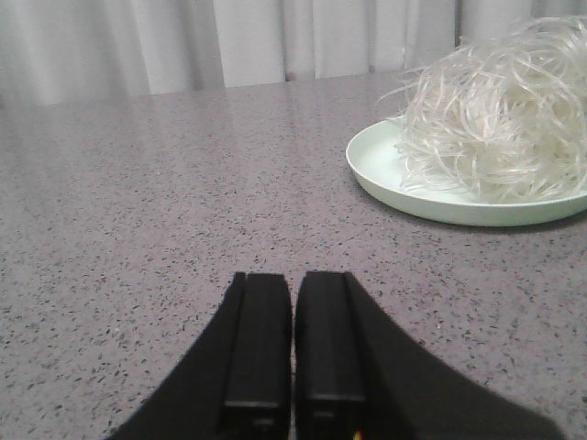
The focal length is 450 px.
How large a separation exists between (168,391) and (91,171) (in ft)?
1.289

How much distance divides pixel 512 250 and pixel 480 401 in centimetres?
20.8

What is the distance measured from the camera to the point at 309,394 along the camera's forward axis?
7.6cm

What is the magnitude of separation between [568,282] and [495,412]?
0.193 m

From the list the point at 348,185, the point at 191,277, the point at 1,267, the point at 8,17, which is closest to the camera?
the point at 191,277

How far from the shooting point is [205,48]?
0.684 m

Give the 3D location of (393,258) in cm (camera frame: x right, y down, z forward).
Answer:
(5.6, 3.3, 25.3)

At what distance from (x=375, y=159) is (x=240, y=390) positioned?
12.61 inches

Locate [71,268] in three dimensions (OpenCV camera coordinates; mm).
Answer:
(-136, 42, 275)

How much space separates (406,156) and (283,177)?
0.101 m

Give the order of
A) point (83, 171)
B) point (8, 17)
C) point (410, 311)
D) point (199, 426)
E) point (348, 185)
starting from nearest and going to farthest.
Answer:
point (199, 426), point (410, 311), point (348, 185), point (83, 171), point (8, 17)

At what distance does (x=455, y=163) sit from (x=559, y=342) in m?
0.129

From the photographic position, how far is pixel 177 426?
6.1 cm

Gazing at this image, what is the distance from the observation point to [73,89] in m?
0.695

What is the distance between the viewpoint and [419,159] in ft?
1.070

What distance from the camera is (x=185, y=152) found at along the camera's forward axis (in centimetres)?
44.4

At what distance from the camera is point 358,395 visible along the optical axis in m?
0.075

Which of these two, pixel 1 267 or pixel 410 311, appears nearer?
pixel 410 311

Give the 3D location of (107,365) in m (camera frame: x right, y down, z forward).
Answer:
(-0.083, 0.074, 0.202)

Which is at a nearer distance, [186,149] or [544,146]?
[544,146]

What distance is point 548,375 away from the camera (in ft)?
0.576

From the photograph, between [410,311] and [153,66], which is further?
[153,66]

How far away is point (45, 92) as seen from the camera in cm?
69.5
